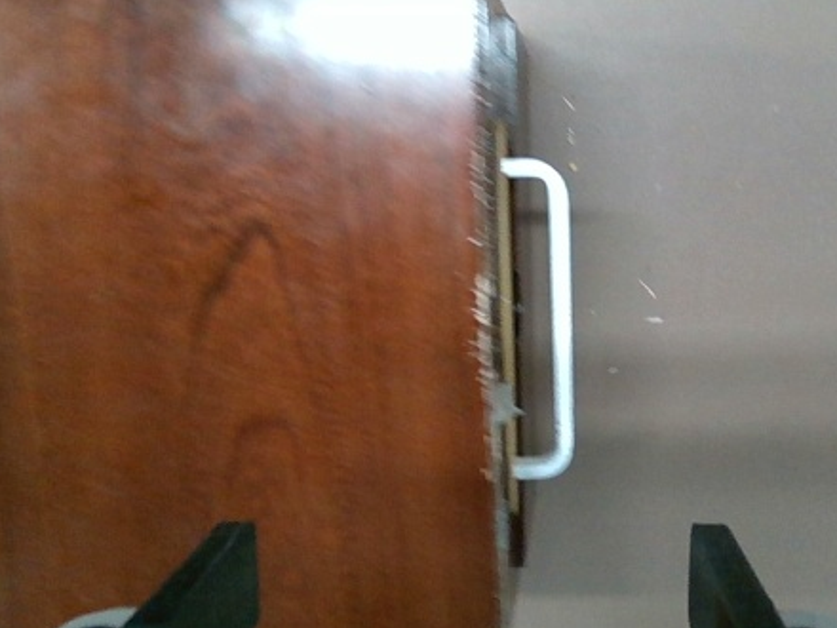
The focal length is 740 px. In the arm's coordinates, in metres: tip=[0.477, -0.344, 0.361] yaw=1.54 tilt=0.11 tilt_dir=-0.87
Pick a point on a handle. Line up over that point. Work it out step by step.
Handle: at (546, 465)
Going straight down, the gripper lands at: (550, 266)
Gap right in the image ≈ 0.004 m
Gap up in the image ≈ -0.079 m
Image right, in the arm's axes = (cos(yaw), sin(yaw)) = (cos(1.54), sin(1.54)) = (0.031, 1.000)
Image up, in the arm's axes = (-sin(yaw), cos(yaw)) = (-1.000, 0.031)
Move = gap right × image right + gap up × image up = 0.004 × (0.031, 1.000) + (-0.079) × (-1.000, 0.031) = (0.079, 0.002) m
New position = tip + move = (0.477, -0.344) + (0.079, 0.002) = (0.556, -0.342) m
Length of the move = √(0.079² + 0.002²) = 0.079 m
Lined up to begin with (within 0.02 m)? 0.079 ≥ 0.02, so no
